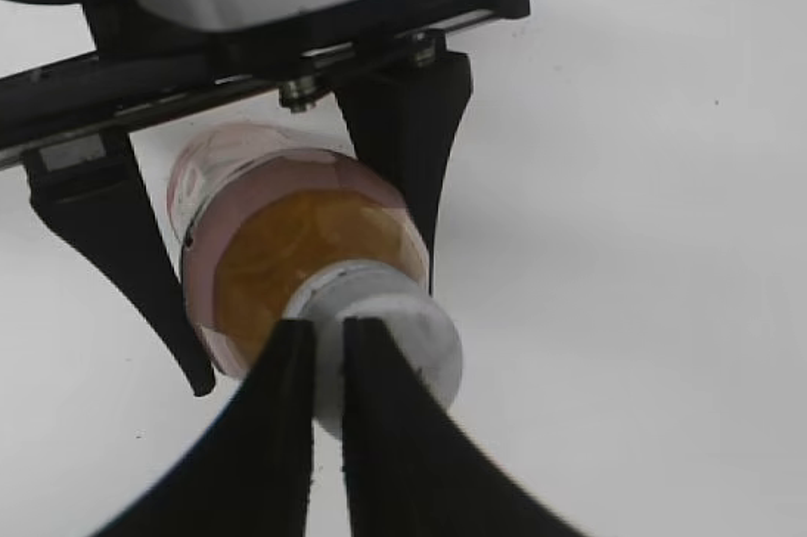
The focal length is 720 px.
Query: What's the left-right separation from the fingertips to the bottle?
Result: Left by 0.007m
Query: What's the left-right separation from the fingertips to the white cap?
Result: Right by 0.015m
Query: How far should the end effector advance along its axis to be level with the bottle?
Result: 0.031m
